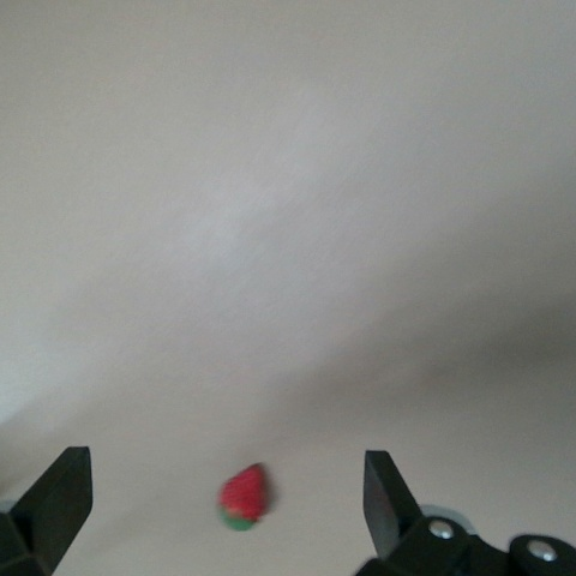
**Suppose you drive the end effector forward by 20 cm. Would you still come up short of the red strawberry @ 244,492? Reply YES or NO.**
NO

